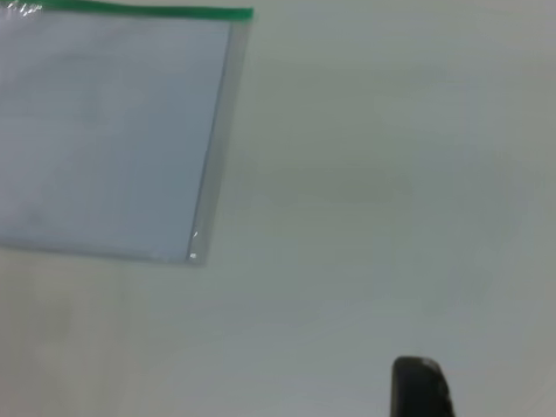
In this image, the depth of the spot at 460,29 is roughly 58.5 centimeters.
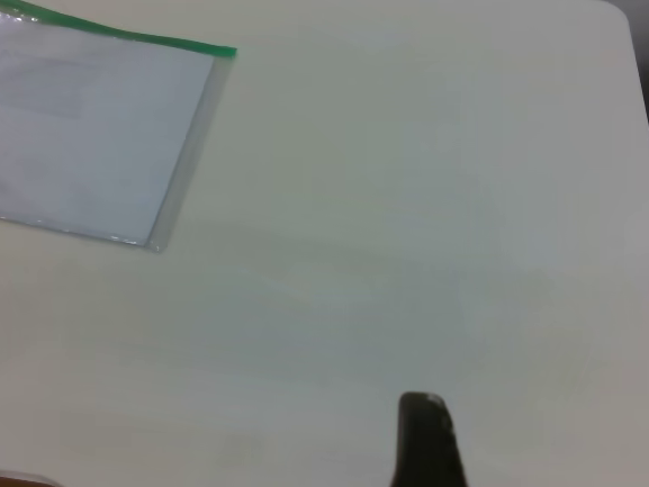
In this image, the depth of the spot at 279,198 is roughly 56.5 centimeters.
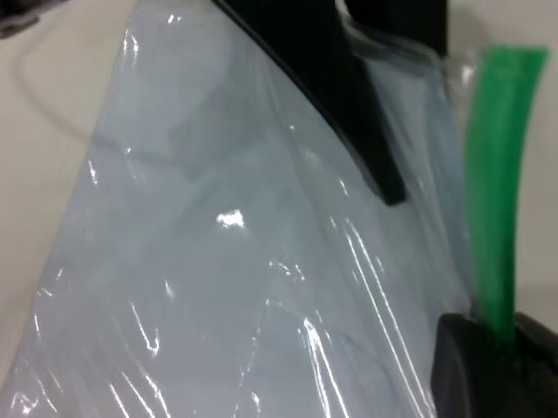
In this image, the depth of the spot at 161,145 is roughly 25.9 centimeters.
